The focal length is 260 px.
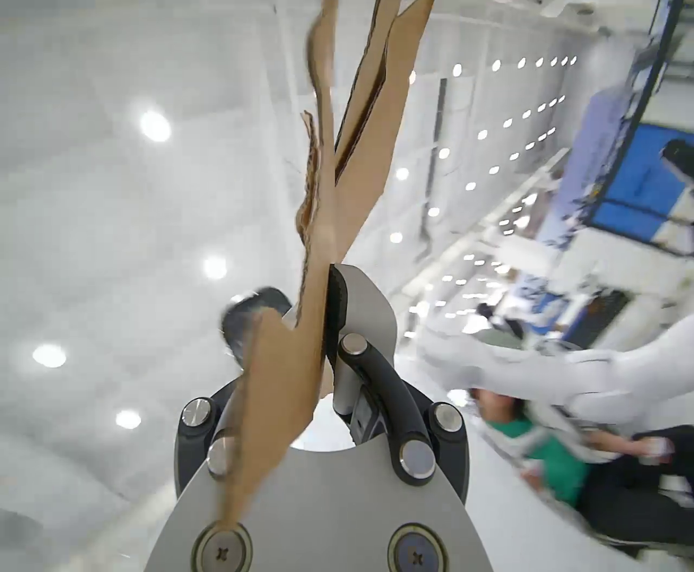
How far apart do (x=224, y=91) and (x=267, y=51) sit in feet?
2.068

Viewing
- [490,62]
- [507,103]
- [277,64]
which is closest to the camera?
[277,64]

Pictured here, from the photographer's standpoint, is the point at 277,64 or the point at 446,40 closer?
the point at 277,64

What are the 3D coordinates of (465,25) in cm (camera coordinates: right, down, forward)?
(192.2, -372.0, 339.7)

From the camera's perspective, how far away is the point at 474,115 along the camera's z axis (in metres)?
4.204

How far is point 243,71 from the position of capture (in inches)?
103.34

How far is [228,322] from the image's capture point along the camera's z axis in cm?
50.7

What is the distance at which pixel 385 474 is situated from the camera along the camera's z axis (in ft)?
0.203

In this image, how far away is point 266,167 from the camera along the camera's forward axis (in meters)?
3.152

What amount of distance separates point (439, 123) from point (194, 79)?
3433 mm

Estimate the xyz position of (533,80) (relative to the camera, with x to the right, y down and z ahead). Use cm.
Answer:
(366.5, -371.1, 430.6)

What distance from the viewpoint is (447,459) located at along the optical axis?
6.5cm

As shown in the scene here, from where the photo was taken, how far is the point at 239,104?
2.766 m

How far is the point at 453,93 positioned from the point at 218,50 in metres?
3.358

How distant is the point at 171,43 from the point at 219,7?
57.2 centimetres

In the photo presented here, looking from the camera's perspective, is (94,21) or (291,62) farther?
(291,62)

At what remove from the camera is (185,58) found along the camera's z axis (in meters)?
2.328

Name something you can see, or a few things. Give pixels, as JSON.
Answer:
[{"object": "carton", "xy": [368, 135]}]
